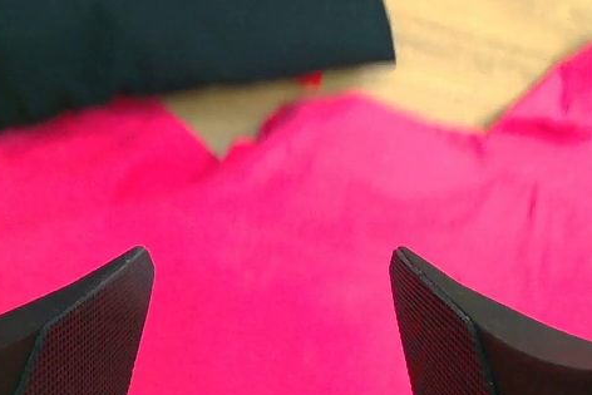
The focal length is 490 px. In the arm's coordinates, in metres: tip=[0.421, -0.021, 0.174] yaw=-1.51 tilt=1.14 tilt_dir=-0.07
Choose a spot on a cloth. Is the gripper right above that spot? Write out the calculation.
Cloth: at (270, 385)
Where the gripper would land: (207, 289)
Offset right in the picture ~ 0.039 m
Offset up in the picture ~ -0.055 m
Picture right, in the arm's axes = (cos(yaw), sin(yaw)) = (cos(-1.51), sin(-1.51)) = (0.061, -0.998)
Picture up, in the arm's axes = (-sin(yaw), cos(yaw)) = (0.998, 0.061)
Move = offset right * picture right + offset up * picture up = 0.039 * (0.061, -0.998) + (-0.055) * (0.998, 0.061) = (-0.053, -0.042) m
New position = tip + move = (0.421, -0.021) + (-0.053, -0.042) = (0.368, -0.063) m
Distance to move = sqrt((-0.053)**2 + (-0.042)**2) = 0.068 m
Lined up (within 0.02 m)? 0.068 >= 0.02, so no
